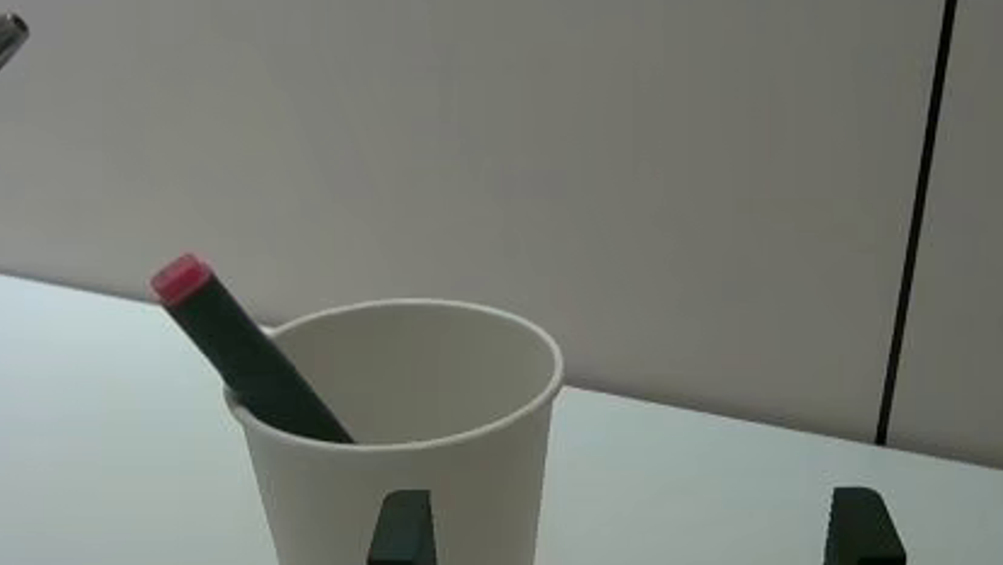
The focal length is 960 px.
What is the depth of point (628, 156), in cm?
43.4
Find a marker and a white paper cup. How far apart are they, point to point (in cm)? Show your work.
Marker: at (262, 377), depth ≈ 23.1 cm
White paper cup: at (439, 389), depth ≈ 29.8 cm
Gap across the image ≈ 3.5 cm
Depth gap = 29.8 - 23.1 = 6.7 cm
Straight-line distance = √(gap across the image² + depth gap²) = √(3.5² + 6.7²) = 7.6 cm
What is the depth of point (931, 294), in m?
0.409
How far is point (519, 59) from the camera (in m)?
0.433
